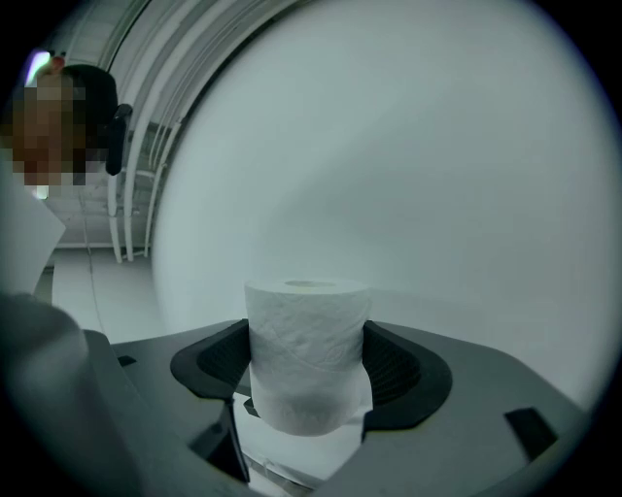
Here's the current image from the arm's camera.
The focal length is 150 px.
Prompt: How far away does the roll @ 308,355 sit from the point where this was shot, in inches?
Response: 2.5 inches from the camera.

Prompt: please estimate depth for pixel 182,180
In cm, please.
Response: 57.3 centimeters, roughly.

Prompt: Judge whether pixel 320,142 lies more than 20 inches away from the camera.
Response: no

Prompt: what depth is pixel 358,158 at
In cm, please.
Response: The camera is 16.6 centimeters from pixel 358,158.

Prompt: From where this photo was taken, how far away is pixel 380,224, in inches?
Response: 6.1 inches, roughly.

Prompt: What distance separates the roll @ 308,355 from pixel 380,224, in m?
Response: Straight line: 0.145 meters.

